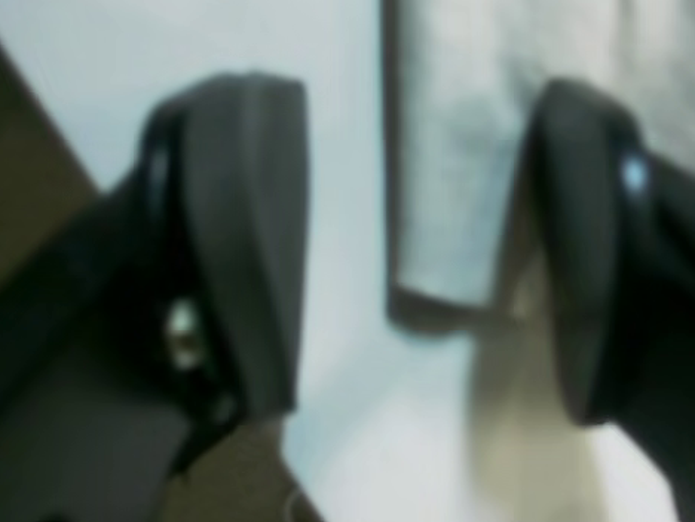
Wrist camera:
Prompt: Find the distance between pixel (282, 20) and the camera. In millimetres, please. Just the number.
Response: 120

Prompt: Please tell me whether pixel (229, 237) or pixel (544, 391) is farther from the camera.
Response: pixel (544, 391)

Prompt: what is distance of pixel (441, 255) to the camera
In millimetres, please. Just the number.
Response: 116

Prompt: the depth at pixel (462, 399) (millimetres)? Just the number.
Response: 120

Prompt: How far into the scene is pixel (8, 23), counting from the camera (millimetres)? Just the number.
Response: 125

